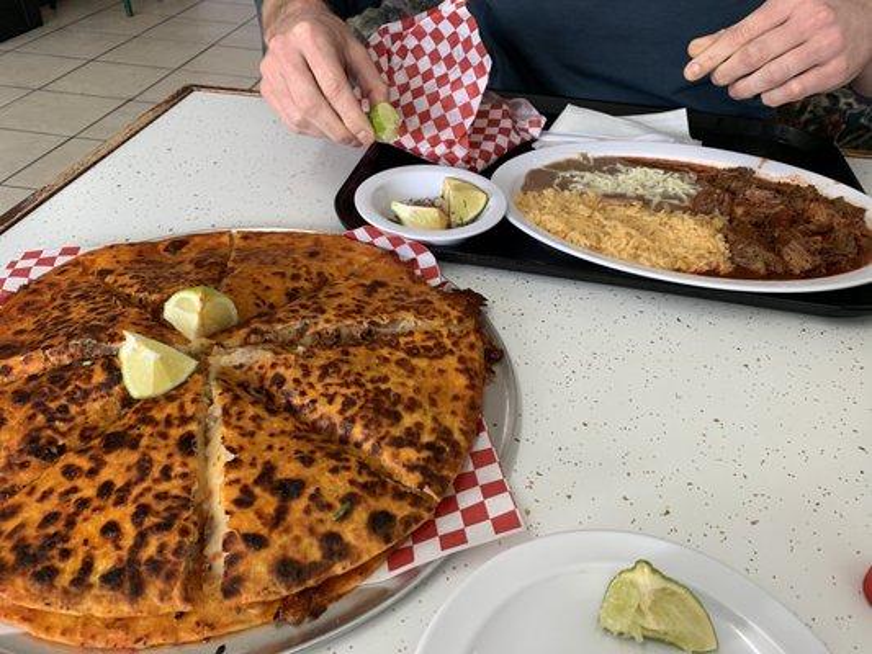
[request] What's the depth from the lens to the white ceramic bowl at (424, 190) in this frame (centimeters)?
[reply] 94.3 cm
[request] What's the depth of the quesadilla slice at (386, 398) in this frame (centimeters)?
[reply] 70.4 cm
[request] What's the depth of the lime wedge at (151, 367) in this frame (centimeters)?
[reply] 70.5 cm
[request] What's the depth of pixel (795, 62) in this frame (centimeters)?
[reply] 89.4 cm
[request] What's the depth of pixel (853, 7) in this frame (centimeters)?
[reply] 90.9 cm
